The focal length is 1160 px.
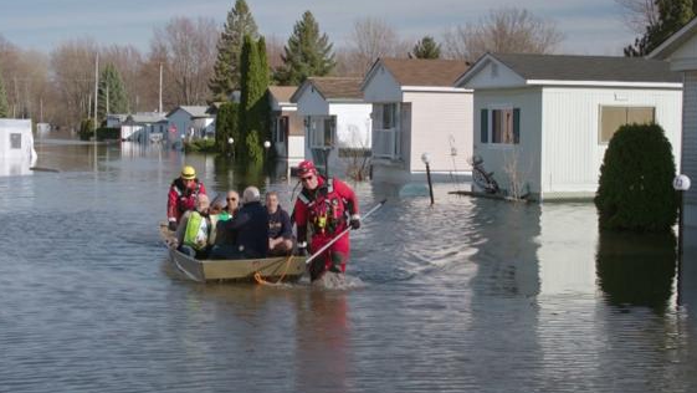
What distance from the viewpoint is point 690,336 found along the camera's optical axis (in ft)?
39.0

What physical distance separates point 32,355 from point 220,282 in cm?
477

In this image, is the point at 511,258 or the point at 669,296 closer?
the point at 669,296

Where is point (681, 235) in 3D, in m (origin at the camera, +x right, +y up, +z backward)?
(5.15, -0.61, -17.96)

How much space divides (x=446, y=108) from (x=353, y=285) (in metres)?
26.6

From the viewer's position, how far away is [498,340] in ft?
38.2

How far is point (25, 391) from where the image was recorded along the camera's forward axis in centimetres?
935

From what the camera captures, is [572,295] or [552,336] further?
[572,295]

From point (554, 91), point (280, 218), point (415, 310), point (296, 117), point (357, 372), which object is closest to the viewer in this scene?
point (357, 372)

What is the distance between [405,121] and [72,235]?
21.5 m

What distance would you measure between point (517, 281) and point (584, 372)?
584 cm

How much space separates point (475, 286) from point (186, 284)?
3.83 m

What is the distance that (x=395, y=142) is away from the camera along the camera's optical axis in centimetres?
4234

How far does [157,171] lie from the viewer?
49278 millimetres

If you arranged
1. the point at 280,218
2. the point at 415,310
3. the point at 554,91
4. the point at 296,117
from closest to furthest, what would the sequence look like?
the point at 415,310, the point at 280,218, the point at 554,91, the point at 296,117

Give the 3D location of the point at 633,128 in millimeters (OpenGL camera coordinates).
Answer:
(5502, 1309, -22422)

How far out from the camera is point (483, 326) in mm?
12442

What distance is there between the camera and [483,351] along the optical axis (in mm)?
11069

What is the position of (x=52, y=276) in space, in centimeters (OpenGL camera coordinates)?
(-414, -112, -1629)

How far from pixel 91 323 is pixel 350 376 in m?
3.80

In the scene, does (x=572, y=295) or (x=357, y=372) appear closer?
(x=357, y=372)

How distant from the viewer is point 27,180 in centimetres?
3961

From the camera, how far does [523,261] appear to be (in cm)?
1820
